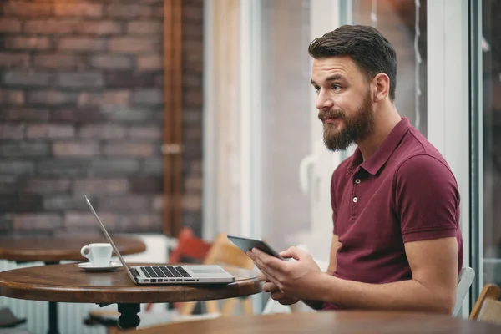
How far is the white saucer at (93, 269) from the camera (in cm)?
339.4
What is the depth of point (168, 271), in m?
3.16
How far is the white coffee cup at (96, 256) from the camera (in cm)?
342.5
